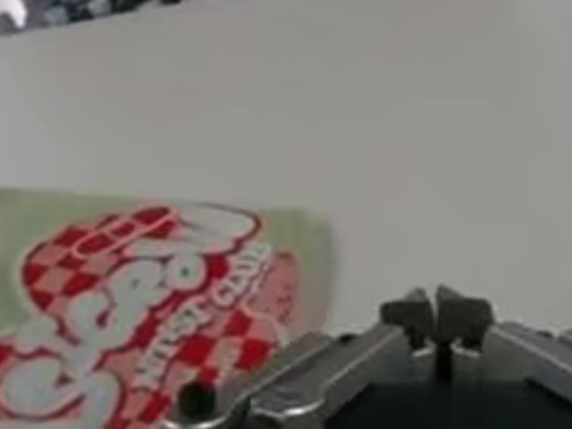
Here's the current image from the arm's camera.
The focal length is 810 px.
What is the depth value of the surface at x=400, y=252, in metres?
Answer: Depth: 0.338m.
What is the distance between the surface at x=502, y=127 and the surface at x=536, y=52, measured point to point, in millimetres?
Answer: About 65mm, straight-line.
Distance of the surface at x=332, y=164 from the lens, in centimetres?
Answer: About 39.9cm from the camera.
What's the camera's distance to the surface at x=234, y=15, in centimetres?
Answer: The depth is 56.5cm.
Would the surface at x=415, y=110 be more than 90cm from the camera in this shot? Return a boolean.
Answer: False
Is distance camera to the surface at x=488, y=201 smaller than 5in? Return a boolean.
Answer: False
